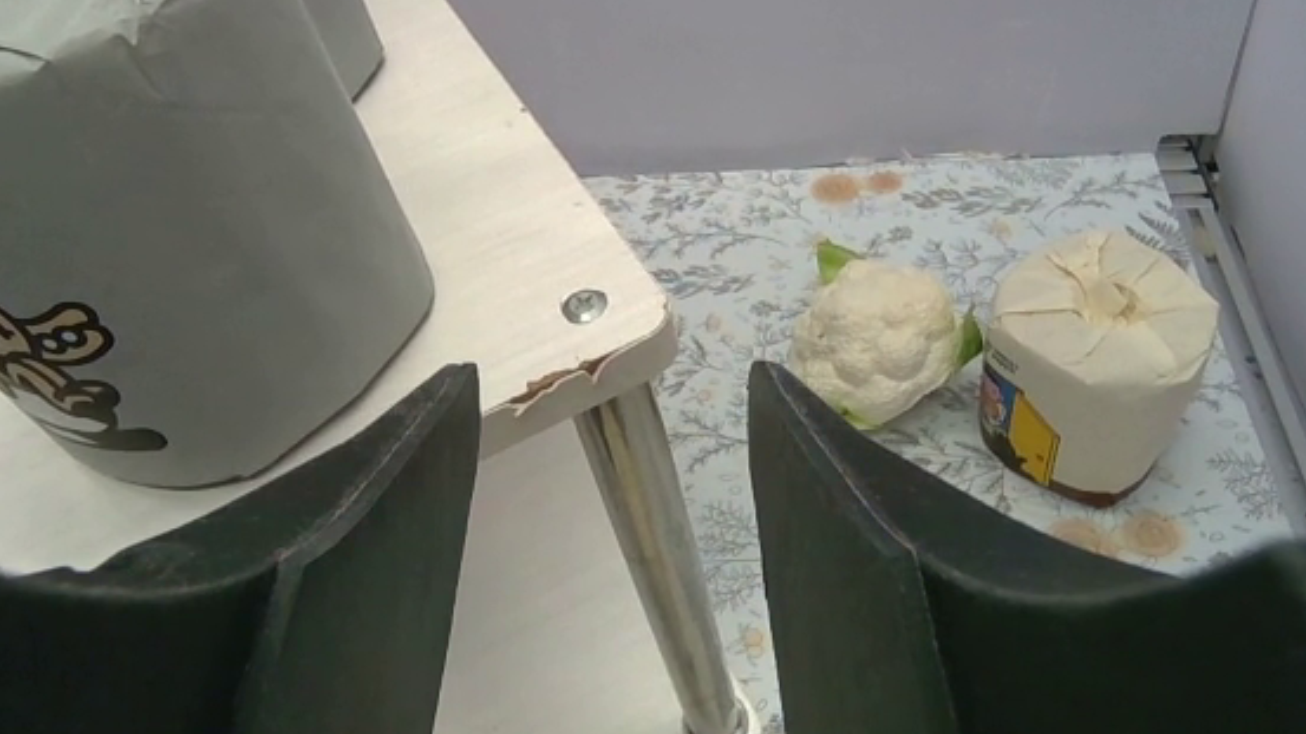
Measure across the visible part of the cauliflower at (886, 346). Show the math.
Real span ≈ 10.0 cm
Edge pixels: (799, 321), (958, 367)
Span in pixels = √((958 − 799)² + (367 − 321)²) = 166 px
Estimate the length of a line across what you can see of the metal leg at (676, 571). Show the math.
Real span ≈ 2.4 cm
Edge pixels: (636, 585), (699, 564)
Span in pixels = √((699 − 636)² + (585 − 564)²) = 66 px
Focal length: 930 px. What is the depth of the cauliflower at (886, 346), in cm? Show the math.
Distance = focal length × real span ÷ span in pixels = 930 × 10.0 ÷ 166 = 56.0 cm
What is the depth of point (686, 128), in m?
0.824
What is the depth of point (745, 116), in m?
0.805
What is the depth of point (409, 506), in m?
0.101
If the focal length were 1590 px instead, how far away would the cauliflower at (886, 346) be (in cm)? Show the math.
Distance = focal length × real span ÷ span in pixels = 1590 × 10.0 ÷ 166 = 95.8 cm
